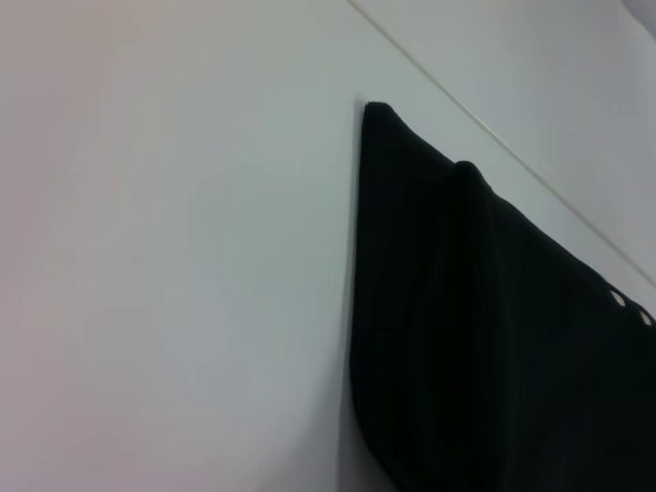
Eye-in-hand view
Input: How much more distant from the viewpoint is the spot at pixel (544, 104) than the spot at pixel (165, 149)? Answer in centimetres. A rough figure will do. Answer in a sentence.
Output: The spot at pixel (544, 104) sits 27 centimeters further back.
Input: Give me the direct distance from the spot at pixel (528, 229) to the spot at pixel (610, 302). Answer in centimetres. A rough figure will do. Tell me briefly.
Output: Around 8 centimeters.
Input: Compared with the spot at pixel (528, 229), is the spot at pixel (623, 163) closer to the camera? (yes/no)
Output: No.
Input: What depth would a depth sensor at the camera report for the spot at pixel (303, 235)? Answer in centimetres. A rough figure will do. Tell me briefly.
Output: 25 centimeters.
Input: Judging from the image, how far is the spot at pixel (165, 149) from the spot at pixel (623, 163)? Answer in centimetres. A rough figure will do. Tell me briefly.
Output: 49 centimeters or so.
Input: How far does the camera sit from the spot at pixel (68, 43)? Answer in centimetres. A rough figure will do. Tell me briefly.
Output: Somewhere near 21 centimeters.
